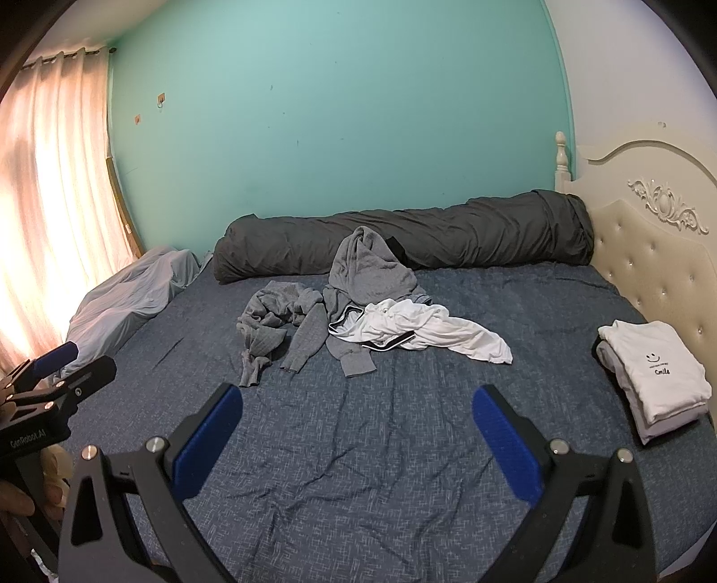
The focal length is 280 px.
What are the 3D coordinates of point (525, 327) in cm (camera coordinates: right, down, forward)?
(49.3, 5.6, 70.3)

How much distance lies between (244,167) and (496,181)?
50.92 inches

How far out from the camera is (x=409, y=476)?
0.437 metres

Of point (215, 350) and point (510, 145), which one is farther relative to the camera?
point (510, 145)

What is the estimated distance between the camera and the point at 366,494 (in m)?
0.417

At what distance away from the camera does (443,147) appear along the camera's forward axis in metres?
1.076

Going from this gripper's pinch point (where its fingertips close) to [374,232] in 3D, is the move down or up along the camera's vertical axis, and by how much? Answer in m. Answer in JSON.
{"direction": "up", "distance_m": 0.324}

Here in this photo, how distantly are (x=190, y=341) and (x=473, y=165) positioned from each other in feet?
4.659

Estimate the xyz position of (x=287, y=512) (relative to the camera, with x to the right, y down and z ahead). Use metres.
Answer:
(-0.126, 0.367, 0.385)

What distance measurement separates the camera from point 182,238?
5.057 ft

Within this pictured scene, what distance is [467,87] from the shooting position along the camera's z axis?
34.78 inches

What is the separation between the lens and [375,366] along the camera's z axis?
685 mm

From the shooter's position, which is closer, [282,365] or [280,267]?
[282,365]

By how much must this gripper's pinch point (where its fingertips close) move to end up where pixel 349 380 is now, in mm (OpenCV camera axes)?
(-23, 140, 530)

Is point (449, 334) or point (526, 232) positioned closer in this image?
point (449, 334)

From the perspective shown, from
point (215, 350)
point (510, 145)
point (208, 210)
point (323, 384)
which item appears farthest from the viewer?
point (208, 210)

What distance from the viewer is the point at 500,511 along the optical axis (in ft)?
1.049

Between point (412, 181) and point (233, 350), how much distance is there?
1054 mm

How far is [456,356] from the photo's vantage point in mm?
675

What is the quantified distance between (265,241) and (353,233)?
1.354 ft

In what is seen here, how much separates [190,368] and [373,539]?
719mm

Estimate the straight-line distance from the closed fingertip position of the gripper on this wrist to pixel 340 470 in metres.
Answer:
0.436

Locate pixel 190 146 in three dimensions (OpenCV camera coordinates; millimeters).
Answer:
(-1003, -963, 1211)

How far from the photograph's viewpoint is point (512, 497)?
335 millimetres

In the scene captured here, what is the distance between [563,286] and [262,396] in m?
1.043

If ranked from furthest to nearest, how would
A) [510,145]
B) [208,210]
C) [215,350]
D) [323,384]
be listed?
[208,210], [510,145], [215,350], [323,384]

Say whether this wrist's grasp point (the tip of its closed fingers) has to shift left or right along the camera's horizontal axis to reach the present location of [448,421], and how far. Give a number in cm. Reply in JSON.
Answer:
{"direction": "right", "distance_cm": 18.7}
